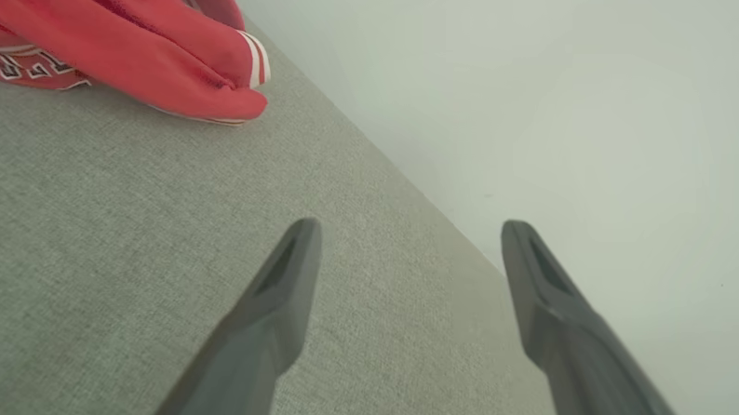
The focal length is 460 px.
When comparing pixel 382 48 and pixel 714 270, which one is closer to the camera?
pixel 382 48

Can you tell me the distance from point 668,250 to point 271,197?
2.236 ft

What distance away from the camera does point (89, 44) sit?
191 mm

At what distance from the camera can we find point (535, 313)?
82 mm

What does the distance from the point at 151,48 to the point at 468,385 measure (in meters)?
0.28

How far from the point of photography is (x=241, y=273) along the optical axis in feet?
0.75

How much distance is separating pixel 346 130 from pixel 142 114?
0.21m

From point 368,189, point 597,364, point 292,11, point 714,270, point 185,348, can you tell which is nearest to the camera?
point 597,364

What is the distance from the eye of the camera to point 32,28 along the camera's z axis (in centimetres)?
17.4

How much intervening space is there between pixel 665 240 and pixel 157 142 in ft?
2.40

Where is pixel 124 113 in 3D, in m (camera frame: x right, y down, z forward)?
(-0.124, -0.048, 0.234)

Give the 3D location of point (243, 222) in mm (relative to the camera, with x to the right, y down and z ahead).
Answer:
(-68, 8, 248)

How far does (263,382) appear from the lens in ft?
0.25

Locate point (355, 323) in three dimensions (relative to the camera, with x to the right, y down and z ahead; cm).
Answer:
(-0.8, 6.8, 26.3)

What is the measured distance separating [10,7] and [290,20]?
1.438 ft

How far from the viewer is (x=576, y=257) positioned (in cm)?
70.7

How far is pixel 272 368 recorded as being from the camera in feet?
0.26

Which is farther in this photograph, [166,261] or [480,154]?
[480,154]

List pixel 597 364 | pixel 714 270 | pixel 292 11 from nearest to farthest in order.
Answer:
pixel 597 364 < pixel 292 11 < pixel 714 270

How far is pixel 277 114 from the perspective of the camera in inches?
13.38

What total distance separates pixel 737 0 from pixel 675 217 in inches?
12.04

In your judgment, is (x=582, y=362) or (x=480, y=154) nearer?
(x=582, y=362)

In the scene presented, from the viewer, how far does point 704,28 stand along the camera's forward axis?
20.70 inches
